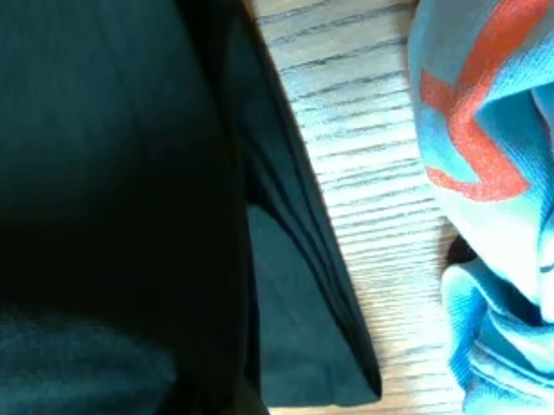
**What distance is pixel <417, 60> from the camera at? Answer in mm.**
135

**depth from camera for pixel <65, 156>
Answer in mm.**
183

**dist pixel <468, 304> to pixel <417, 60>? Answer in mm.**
96

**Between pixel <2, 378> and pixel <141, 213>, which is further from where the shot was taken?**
pixel <2, 378>

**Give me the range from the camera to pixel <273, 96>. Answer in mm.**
165

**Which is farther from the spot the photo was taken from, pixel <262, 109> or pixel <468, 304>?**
pixel <468, 304>

